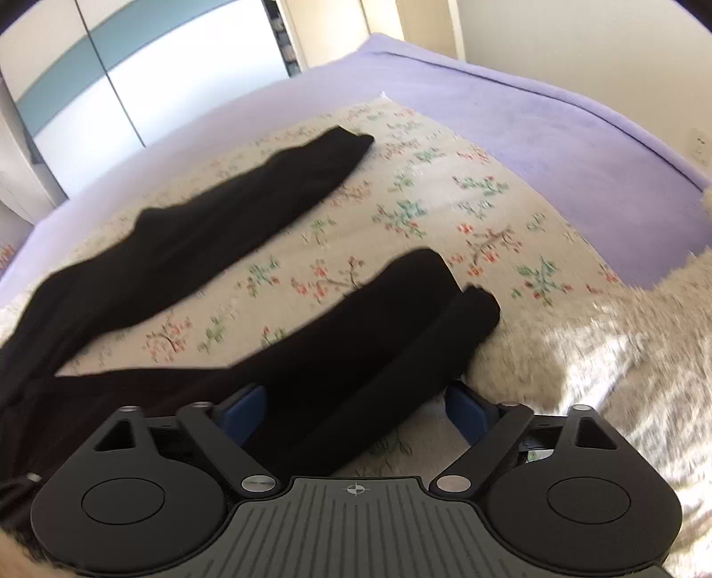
I'm wondering how far the point at column 226, row 42 is from the point at column 135, row 262. [cm]
~136.7cm.
am i right that the point at column 226, row 42 is further from camera than the point at column 337, row 195
Yes or no?
Yes.
Give the depth of the point at column 135, row 262 relative to the camera. [cm]
~36.4cm.
Taking depth into account, what's the distance between the point at column 127, row 294 and the point at column 337, row 195? [cm]
~25.1cm.
Quick one: depth of the point at column 385, row 98? [cm]
~51.2cm.
For this image, determine the depth of the point at column 204, row 330. [cm]
~24.9cm.
Which lies at the greater depth: the point at column 349, row 70 or the point at column 127, row 294?
The point at column 349, row 70.
Determine the distance from the point at column 204, row 330 to the point at column 385, row 98. [cm]
~50.5cm.
